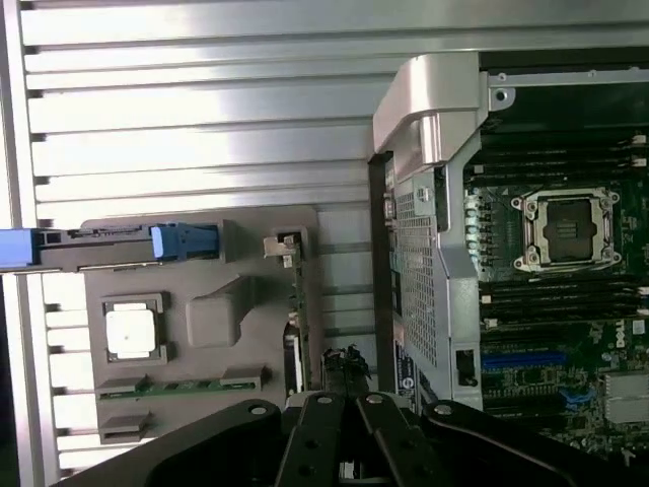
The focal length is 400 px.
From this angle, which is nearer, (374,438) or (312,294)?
(374,438)

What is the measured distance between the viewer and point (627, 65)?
21.3cm

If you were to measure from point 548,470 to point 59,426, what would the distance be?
0.447m

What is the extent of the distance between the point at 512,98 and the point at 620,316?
260mm

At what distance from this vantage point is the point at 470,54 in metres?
0.209

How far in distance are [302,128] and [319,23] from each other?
9.9 centimetres

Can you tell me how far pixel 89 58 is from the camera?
1.223 feet

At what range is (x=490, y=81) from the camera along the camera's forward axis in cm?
21.2

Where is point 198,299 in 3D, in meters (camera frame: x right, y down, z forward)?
(-0.074, 0.031, 0.237)

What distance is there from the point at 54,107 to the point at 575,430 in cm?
58.3

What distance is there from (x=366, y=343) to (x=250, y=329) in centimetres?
11.2

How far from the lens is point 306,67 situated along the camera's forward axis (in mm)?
375

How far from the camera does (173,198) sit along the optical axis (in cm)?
37.8

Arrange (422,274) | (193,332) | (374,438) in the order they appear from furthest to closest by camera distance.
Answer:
1. (422,274)
2. (193,332)
3. (374,438)

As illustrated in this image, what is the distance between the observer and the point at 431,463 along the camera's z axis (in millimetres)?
76

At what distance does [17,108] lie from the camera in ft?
1.222

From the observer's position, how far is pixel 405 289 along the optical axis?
0.315 metres

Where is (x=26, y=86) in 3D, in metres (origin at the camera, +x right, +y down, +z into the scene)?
(-0.280, -0.153, 0.373)

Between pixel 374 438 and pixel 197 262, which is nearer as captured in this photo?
pixel 374 438

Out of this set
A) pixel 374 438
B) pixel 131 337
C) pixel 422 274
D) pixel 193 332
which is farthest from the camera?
pixel 131 337

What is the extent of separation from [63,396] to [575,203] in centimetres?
51.8

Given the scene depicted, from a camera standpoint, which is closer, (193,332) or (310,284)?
(193,332)

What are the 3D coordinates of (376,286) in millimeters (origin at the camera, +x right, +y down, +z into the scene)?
(49, 35, 367)
